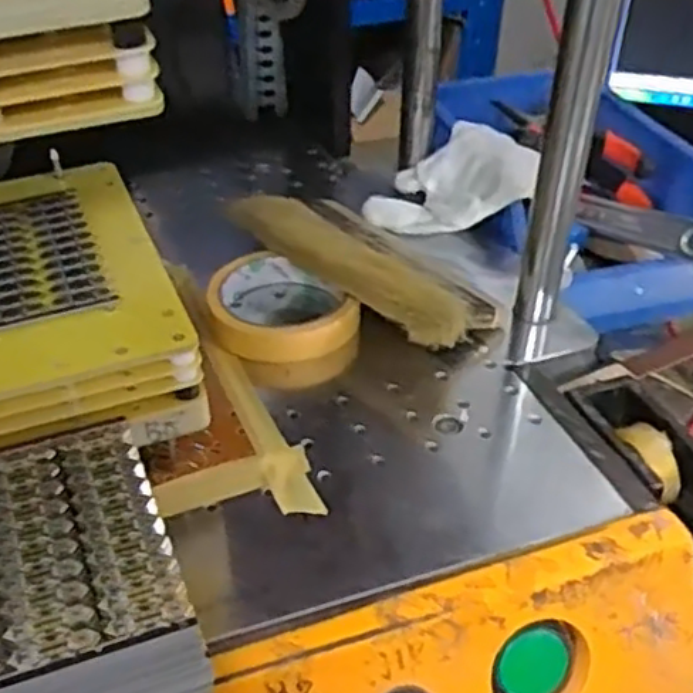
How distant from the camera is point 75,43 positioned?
11.36 inches

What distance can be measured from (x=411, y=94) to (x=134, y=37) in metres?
0.363

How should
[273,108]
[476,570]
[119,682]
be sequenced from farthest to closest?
[273,108]
[476,570]
[119,682]

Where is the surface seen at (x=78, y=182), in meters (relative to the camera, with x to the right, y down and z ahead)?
(-0.155, -0.092, 0.488)

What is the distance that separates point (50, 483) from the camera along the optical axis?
12.88 inches

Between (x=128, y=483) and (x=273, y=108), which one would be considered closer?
(x=128, y=483)

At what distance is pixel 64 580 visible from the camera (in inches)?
11.36

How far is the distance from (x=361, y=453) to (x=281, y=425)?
46 mm

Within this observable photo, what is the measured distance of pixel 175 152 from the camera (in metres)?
0.764

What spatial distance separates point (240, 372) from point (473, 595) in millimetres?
199

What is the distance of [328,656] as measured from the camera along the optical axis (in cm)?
34.1

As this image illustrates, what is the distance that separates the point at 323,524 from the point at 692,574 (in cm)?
17.5

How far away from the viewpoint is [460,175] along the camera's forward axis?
0.628m

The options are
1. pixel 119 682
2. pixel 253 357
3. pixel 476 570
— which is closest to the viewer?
pixel 119 682

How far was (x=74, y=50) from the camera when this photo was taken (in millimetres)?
288

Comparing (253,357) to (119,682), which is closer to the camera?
(119,682)

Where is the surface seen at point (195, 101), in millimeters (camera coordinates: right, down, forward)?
(-138, -215, 777)

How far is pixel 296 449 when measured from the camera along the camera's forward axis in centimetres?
44.0

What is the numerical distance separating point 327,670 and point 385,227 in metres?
0.349

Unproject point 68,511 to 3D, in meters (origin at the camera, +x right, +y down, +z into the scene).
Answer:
(-0.109, 0.065, 0.317)

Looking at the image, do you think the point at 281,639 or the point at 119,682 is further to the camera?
the point at 281,639

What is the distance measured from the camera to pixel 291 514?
40.3 cm

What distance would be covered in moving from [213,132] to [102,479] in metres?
0.512
